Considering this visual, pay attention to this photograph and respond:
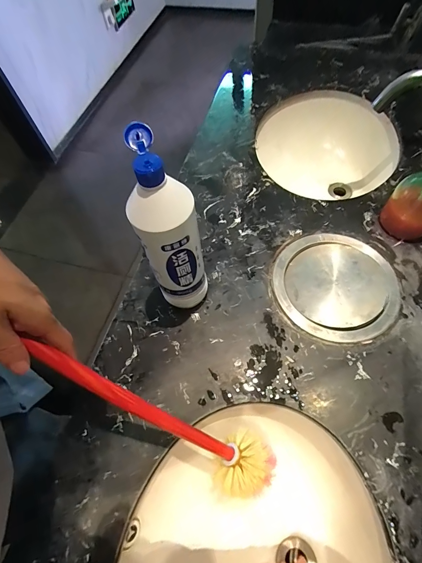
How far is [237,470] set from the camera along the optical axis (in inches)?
15.03

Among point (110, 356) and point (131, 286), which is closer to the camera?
point (110, 356)

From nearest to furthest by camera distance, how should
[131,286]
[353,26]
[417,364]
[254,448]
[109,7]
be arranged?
1. [254,448]
2. [417,364]
3. [131,286]
4. [353,26]
5. [109,7]

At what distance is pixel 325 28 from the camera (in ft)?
4.120

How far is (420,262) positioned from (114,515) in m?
0.595

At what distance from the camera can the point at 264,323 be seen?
0.484 meters

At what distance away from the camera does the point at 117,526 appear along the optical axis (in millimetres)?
371

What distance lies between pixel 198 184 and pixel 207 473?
1.745ft

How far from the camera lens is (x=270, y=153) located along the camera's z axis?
2.507 ft

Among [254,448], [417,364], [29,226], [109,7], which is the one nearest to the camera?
[254,448]

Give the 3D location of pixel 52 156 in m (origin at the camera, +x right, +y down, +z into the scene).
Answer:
(-0.928, -0.730, 1.760)

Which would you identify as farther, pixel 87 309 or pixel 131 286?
pixel 87 309

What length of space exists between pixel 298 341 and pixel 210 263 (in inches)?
7.94

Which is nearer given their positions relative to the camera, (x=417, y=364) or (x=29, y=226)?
(x=417, y=364)

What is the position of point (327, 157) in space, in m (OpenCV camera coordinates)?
(0.301, -0.322, 0.778)

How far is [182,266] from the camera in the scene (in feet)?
1.252

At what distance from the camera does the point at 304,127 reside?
756 millimetres

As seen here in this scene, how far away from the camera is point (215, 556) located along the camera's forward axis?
454 mm

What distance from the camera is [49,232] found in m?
1.577

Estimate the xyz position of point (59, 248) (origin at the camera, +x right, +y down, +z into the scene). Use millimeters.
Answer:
(-823, -180, 1631)

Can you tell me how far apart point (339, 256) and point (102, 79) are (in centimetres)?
238.6

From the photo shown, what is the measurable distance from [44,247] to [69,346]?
1558 millimetres

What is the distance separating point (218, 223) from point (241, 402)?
326 millimetres
